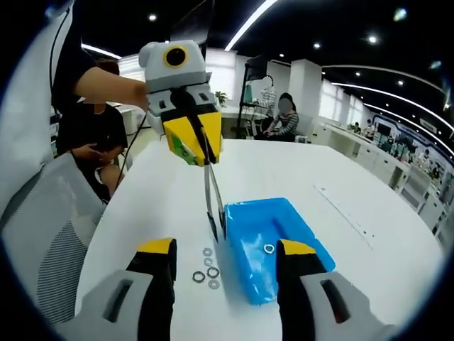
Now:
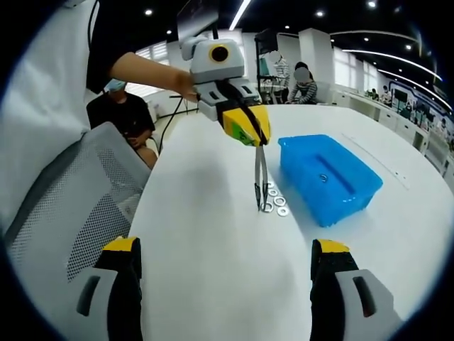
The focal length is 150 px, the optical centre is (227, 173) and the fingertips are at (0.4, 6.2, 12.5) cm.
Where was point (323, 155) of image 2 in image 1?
[278, 218]
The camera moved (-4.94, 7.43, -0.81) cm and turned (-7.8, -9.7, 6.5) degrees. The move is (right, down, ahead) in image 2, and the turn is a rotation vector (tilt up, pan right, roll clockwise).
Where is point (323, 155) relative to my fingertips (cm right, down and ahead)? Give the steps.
Same point in image 1: (278, 218)
Lens distortion: too large to triangulate
Depth by eye ≈ 26.8 cm
Right of the camera ≈ 20.0 cm
Down from the camera ≈ -3.8 cm
Offset = (right, down, depth) - fingertips = (20.0, -3.8, 26.8) - (0.4, 6.2, 12.5) = (19.6, -10.0, 14.3) cm
Between the fingers? no
